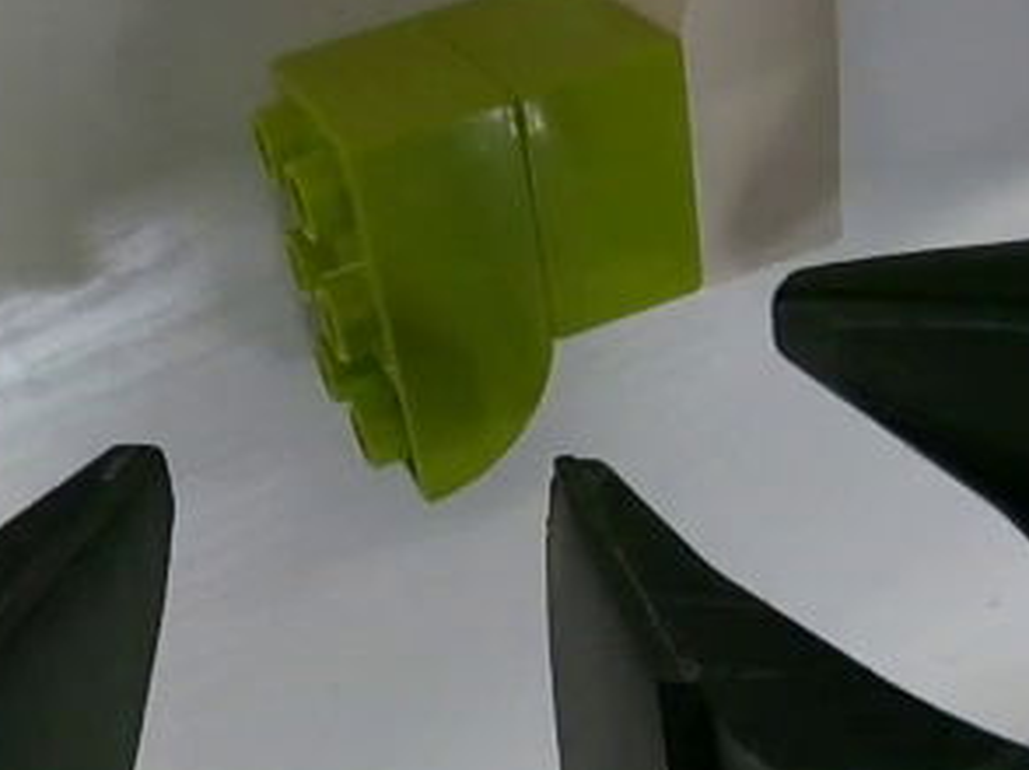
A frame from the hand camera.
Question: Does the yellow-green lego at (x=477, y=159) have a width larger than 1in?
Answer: Yes

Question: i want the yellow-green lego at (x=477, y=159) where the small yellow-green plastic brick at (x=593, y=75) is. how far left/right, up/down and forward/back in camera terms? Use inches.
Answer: 0.5 right, 0.4 up and 0.0 forward

